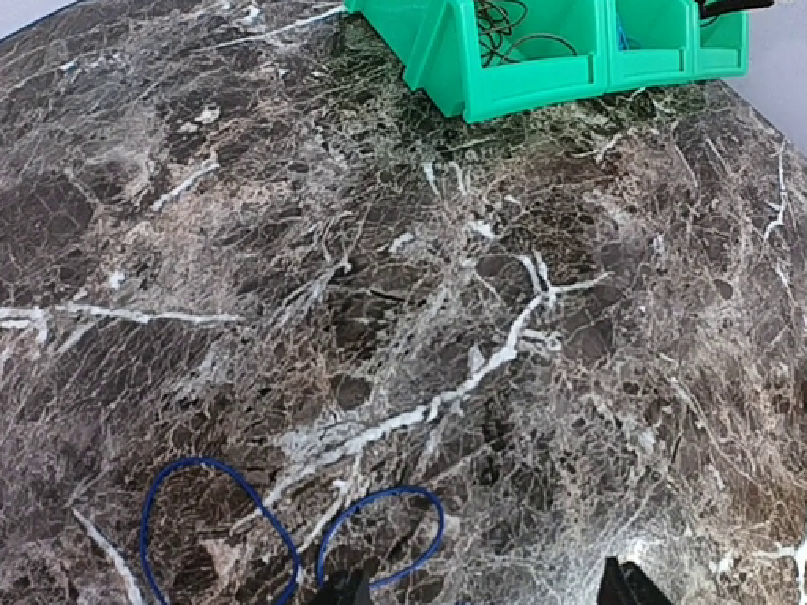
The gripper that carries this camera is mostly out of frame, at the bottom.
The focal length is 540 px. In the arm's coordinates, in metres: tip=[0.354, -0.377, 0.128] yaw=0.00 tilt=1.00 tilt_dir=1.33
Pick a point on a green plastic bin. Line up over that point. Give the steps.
Green plastic bin: pixel (418, 8)
Where the gripper would land: (382, 594)
Gap right in the image: about -0.014 m, ignoring height (the point only appears right of the landing spot because of the viewpoint)
Gap up in the image: about 0.298 m
Image right, in the arm's axes = (cos(yaw), sin(yaw)) = (cos(0.00), sin(0.00)) = (1.000, 0.000)
Image up, in the arm's axes = (-sin(yaw), cos(yaw)) = (0.000, 1.000)
Move = gap right * image right + gap up * image up = -0.014 * (1.000, 0.000) + 0.298 * (0.000, 1.000) = (-0.014, 0.298) m
Goal = tip + move = (0.354, -0.377) + (-0.014, 0.298) = (0.340, -0.079) m
Distance to move = sqrt((-0.014)^2 + 0.298^2) = 0.298 m
Lined up to begin with (within 0.02 m)? 0.298 >= 0.02, so no
